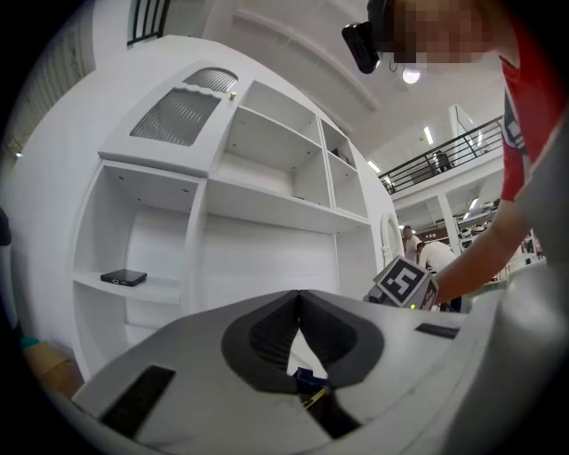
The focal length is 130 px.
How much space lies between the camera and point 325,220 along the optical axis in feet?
1.72

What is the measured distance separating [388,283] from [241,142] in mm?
661

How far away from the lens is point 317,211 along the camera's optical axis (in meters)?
0.44

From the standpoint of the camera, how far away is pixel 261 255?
52.8 centimetres

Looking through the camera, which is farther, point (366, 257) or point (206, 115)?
point (366, 257)

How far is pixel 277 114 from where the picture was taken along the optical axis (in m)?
0.64

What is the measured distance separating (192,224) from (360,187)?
0.74 m

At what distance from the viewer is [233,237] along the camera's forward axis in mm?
486

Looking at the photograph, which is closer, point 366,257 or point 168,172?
point 168,172

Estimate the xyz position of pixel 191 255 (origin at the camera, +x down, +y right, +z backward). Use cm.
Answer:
(5.5, -17.8, -21.6)

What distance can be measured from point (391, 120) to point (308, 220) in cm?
634.9

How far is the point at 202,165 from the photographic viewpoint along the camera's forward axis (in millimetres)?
243

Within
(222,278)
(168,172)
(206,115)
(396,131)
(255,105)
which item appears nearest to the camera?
(168,172)

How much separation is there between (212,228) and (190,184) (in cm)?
23.4

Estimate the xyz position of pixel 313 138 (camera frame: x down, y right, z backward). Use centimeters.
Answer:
(-45.0, 13.3, -60.9)

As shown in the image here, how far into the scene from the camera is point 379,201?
1.48 m

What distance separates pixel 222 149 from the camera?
1.378ft
